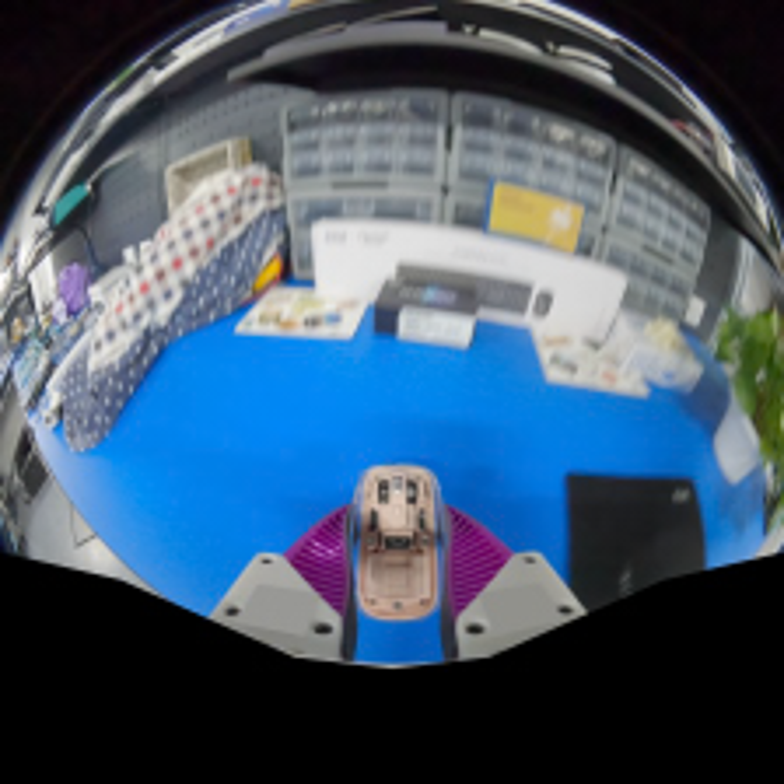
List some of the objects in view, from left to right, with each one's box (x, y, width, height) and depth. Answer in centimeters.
1. checkered fabric: [60, 164, 227, 288], 42.7 cm
2. small black box: [374, 276, 106, 60], 44.2 cm
3. yellow card: [486, 182, 98, 70], 35.3 cm

